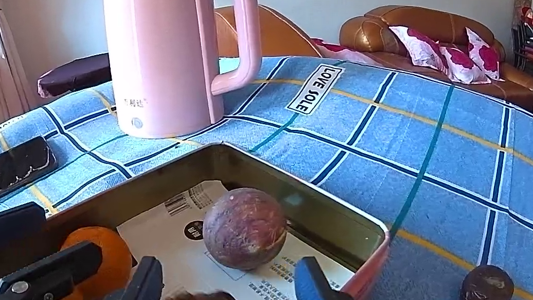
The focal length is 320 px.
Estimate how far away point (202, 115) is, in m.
0.365
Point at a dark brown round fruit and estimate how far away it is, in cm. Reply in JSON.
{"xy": [244, 228], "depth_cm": 16.8}
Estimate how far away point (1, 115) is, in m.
1.653
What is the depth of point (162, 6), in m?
0.287
